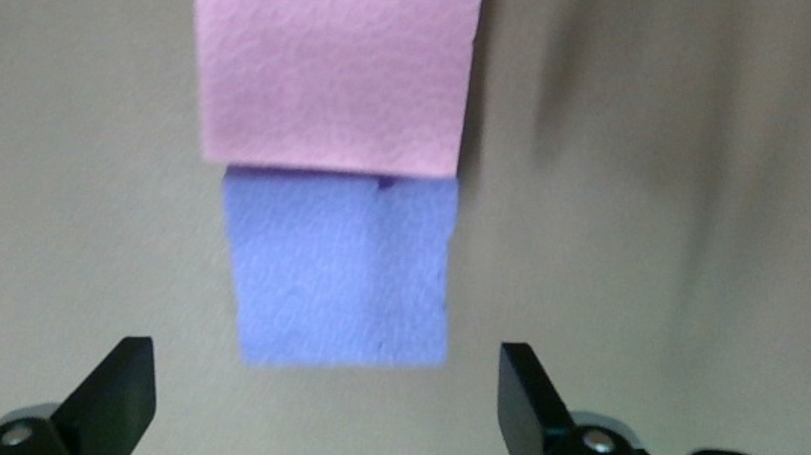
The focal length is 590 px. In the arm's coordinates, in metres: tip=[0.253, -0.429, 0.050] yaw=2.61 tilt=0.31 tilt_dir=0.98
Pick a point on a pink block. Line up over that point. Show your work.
Pink block: at (338, 32)
Going straight down, the gripper lands at: (330, 346)
Error right in the image ≈ 0.007 m
Error up in the image ≈ 0.096 m
Image right, in the arm's axes = (cos(yaw), sin(yaw)) = (cos(2.61), sin(2.61)) = (-0.862, 0.507)
Image up, in the arm's axes = (-sin(yaw), cos(yaw)) = (-0.507, -0.862)
Move = error right × image right + error up × image up = 0.007 × (-0.862, 0.507) + 0.096 × (-0.507, -0.862) = (-0.055, -0.079) m
Target = tip + move = (0.253, -0.429) + (-0.055, -0.079) = (0.198, -0.508) m
Length of the move = √((-0.055)² + (-0.079)²) = 0.096 m
Lined up before moving (within 0.02 m)? 0.096 ≥ 0.02, so no
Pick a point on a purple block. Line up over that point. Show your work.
Purple block: at (342, 266)
Going straight down, the gripper lands at: (330, 346)
Error right in the image ≈ 0.005 m
Error up in the image ≈ 0.029 m
Image right, in the arm's axes = (cos(yaw), sin(yaw)) = (cos(2.61), sin(2.61)) = (-0.862, 0.507)
Image up, in the arm's axes = (-sin(yaw), cos(yaw)) = (-0.507, -0.862)
Move = error right × image right + error up × image up = 0.005 × (-0.862, 0.507) + 0.029 × (-0.507, -0.862) = (-0.019, -0.022) m
Target = tip + move = (0.253, -0.429) + (-0.019, -0.022) = (0.234, -0.451) m
Length of the move = √((-0.019)² + (-0.022)²) = 0.029 m
Lined up before moving (within 0.02 m)? 0.029 ≥ 0.02, so no
